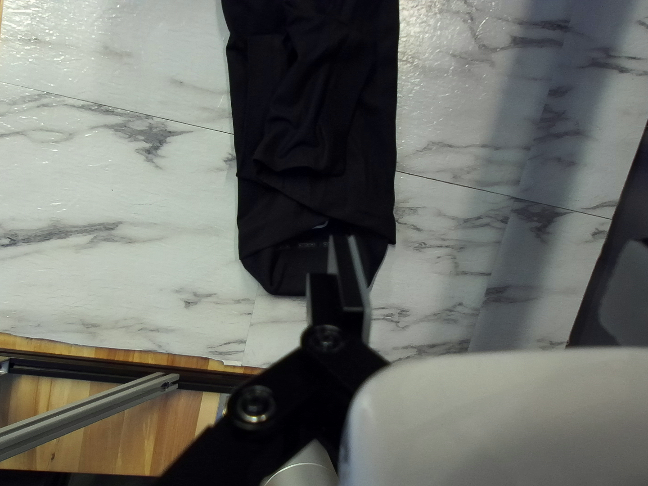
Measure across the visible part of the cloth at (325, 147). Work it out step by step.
True span ≈ 18.6 cm
Edges: (235, 147), (395, 147)
Span in the image = 395 - 235 = 160 px
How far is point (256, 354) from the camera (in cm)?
59.9
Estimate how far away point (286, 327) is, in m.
0.60
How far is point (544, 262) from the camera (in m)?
0.65
